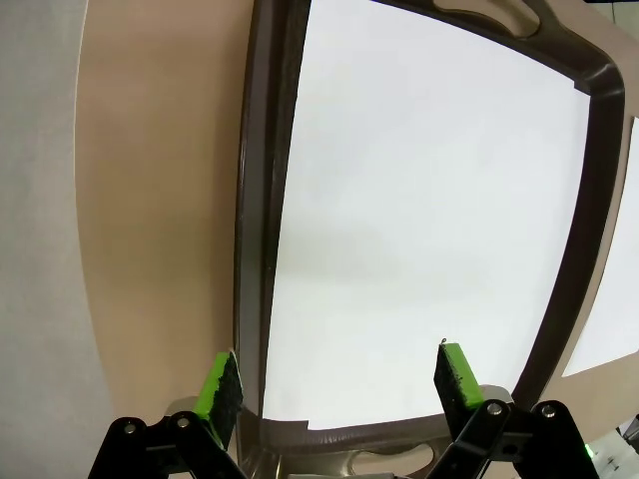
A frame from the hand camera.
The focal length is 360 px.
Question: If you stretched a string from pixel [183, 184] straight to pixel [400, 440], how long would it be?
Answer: ~11.5 inches

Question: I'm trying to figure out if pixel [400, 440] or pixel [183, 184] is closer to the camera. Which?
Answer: pixel [183, 184]

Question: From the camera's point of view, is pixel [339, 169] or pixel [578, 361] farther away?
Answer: pixel [578, 361]

